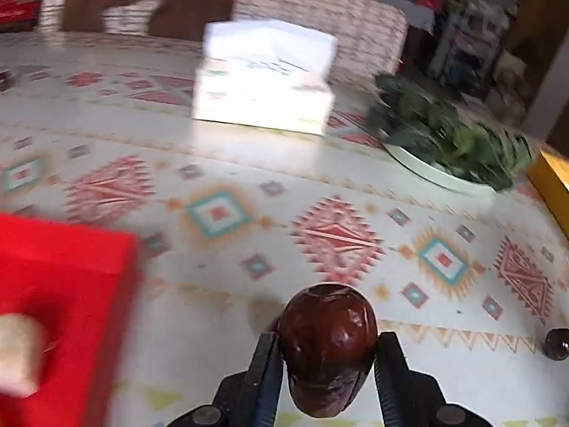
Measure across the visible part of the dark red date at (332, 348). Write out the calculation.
Physical size ≈ 2.9 cm
Edges: (284, 361), (378, 336)
Apparent size = √((378 − 284)² + (361 − 336)²) = 97 px
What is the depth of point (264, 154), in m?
0.34
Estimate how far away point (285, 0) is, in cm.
71.2
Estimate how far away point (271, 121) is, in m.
0.37
